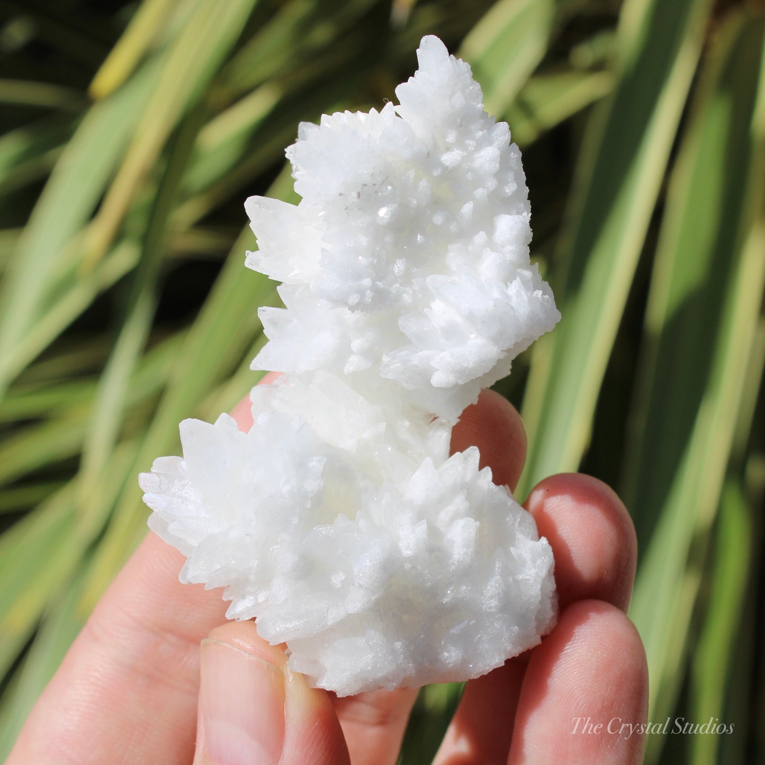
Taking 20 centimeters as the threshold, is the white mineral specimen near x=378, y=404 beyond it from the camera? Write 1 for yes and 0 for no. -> 0
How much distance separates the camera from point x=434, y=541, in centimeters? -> 14.7 centimeters
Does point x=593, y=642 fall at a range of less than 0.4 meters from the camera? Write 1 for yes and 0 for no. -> 1
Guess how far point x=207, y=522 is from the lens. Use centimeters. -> 14.3 centimeters
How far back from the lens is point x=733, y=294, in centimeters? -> 20.7 centimeters
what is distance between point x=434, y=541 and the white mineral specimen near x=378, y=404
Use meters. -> 0.020 meters
